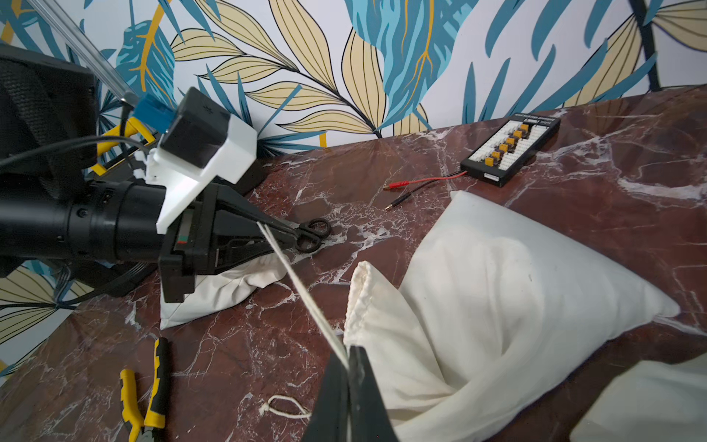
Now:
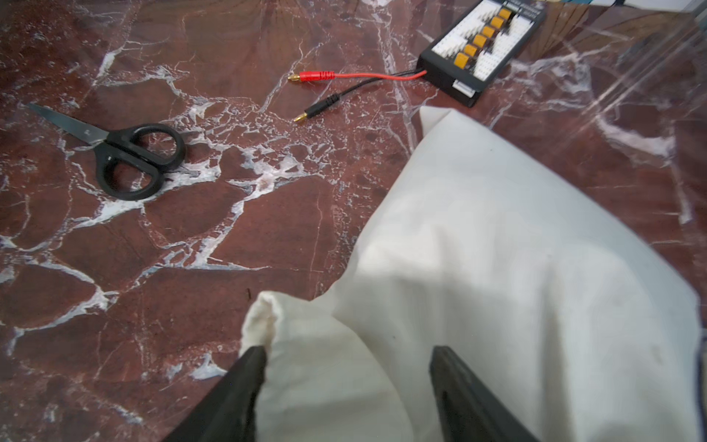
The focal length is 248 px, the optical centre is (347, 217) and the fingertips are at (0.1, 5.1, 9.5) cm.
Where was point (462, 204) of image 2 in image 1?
[454, 231]
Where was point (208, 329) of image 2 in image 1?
[338, 312]
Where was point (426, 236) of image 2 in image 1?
[435, 248]
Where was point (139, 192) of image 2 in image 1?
[310, 249]
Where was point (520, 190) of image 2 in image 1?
[482, 222]
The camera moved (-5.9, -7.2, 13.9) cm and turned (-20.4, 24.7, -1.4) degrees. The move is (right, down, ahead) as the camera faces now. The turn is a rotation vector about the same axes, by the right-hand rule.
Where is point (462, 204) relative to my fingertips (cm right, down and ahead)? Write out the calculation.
In image 1: (454, 231)
Lens distortion: small
With the camera's turn undone = (454, 231) rotated by (20.4, -24.7, 1.4) degrees = (343, 143)
Parallax in x = 343 - 462 = -119 px
Pixels from centre = 343 - 347 = -4 px
Depth = (focal length × move right - pixels from centre × move ahead) / parallax = (248 × (-5.9) - (-4) × 13.9) / (-119) = (-1463.2 - (-55.6)) / (-119) = -1407.6 / (-119) = 11.8 cm
Right of the camera = (x - centre x) × depth / focal length = (462 - 347) × 11.8 / 248 = 5.5 cm
Down from the camera = (y - centre y) × depth / focal length = (204 - 217) × 11.8 / 248 = -0.6 cm
From the fingertips = (right, down, depth) - fingertips = (5.5, -0.6, 11.8) - (0.1, 5.1, 9.5) = (5.4, -5.7, 2.3) cm
If I closed now, would that point be between the fingertips? no
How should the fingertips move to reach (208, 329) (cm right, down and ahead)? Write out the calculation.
In image 1: (338, 312)
Lens distortion: small
With the camera's turn undone = (338, 312) rotated by (20.4, -24.7, 1.4) degrees = (224, 222)
Parallax in y = 222 - 329 = -107 px
Pixels from centre = 222 - 217 = 5 px
Depth = (focal length × move down - pixels from centre × move ahead) / parallax = (248 × (-7.2) - 5 × 13.9) / (-107) = (-1785.6 - 69.5) / (-107) = -1855.1 / (-107) = 17.3 cm
Right of the camera ≈ -9.6 cm
Down from the camera ≈ 7.4 cm
From the fingertips = (right, down, depth) - fingertips = (-9.6, 7.4, 17.3) - (0.1, 5.1, 9.5) = (-9.7, 2.3, 7.8) cm
If I closed now, would that point be between the fingertips? no
